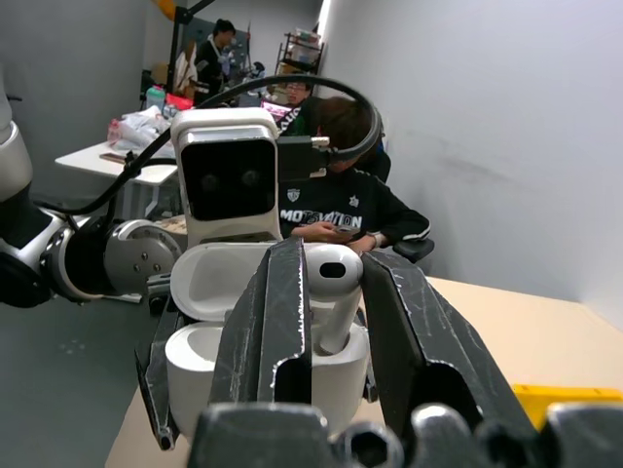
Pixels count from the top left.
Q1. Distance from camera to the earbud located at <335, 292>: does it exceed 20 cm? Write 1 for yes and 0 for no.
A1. 0

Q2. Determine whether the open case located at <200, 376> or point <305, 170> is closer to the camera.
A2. open case located at <200, 376>

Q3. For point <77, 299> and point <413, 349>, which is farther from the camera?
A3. point <77, 299>

